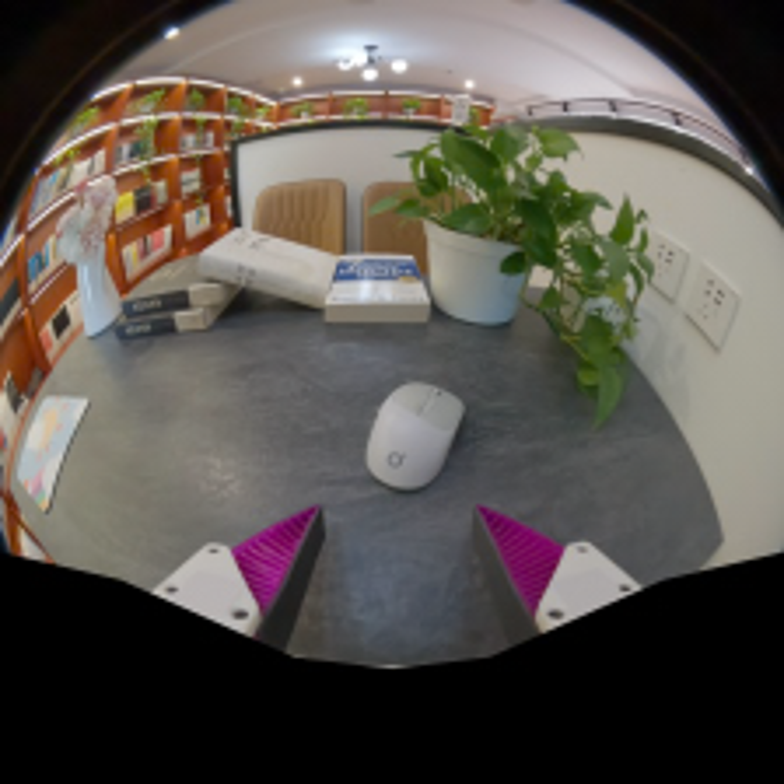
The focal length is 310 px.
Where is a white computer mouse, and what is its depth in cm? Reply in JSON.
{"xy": [411, 435], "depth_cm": 22.2}
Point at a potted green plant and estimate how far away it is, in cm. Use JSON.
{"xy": [519, 215], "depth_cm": 25.0}
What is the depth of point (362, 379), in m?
0.320
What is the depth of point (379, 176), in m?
1.100
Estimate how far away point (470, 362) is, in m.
0.351
